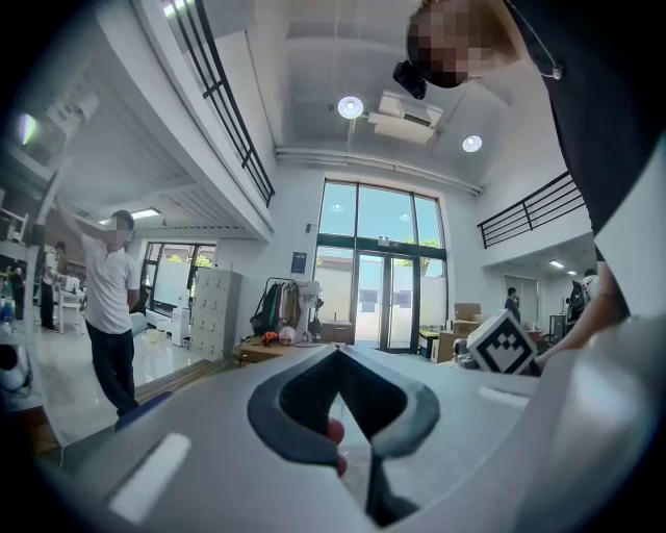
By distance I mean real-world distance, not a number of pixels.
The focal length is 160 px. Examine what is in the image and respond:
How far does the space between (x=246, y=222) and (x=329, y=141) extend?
3.290 meters

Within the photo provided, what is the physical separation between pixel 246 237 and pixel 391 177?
3.909m

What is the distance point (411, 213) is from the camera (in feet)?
12.732

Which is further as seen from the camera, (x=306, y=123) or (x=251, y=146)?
(x=306, y=123)

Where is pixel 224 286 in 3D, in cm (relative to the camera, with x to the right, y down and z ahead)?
(-205.2, 34.9, 257.5)

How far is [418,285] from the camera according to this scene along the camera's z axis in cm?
351.2

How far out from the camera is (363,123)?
119.17 inches

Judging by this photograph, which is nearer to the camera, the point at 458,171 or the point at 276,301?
the point at 276,301

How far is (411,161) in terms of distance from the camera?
3549 millimetres

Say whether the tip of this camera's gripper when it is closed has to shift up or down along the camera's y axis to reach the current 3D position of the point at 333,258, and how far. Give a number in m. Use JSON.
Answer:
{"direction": "up", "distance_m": 0.265}

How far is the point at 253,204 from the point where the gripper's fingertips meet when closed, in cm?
273.2

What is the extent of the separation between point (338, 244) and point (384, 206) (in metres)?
1.643

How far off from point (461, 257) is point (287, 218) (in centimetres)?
441.8

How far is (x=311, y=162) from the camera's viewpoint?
3.553 meters

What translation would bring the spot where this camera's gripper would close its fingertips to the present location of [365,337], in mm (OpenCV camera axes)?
(686, 1495, 3177)

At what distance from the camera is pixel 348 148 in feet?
10.810

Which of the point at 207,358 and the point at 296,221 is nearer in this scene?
the point at 207,358

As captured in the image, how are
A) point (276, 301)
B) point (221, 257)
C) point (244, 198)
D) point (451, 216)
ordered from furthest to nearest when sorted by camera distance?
point (451, 216) → point (221, 257) → point (276, 301) → point (244, 198)

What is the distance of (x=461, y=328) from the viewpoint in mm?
1929

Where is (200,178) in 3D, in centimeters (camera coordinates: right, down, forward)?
(-144.8, -97.0, 125.5)

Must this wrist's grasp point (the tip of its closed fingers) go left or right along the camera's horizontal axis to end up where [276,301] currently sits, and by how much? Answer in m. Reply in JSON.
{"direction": "left", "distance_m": 0.991}

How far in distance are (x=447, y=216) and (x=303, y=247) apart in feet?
12.723

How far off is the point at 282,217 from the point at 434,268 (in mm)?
3900

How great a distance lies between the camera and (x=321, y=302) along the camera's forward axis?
285.5cm

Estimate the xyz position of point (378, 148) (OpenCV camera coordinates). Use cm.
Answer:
(117.7, -322.7, 355.2)

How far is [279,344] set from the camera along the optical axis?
2059mm

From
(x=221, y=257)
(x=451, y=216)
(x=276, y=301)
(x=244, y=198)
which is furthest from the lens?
(x=451, y=216)
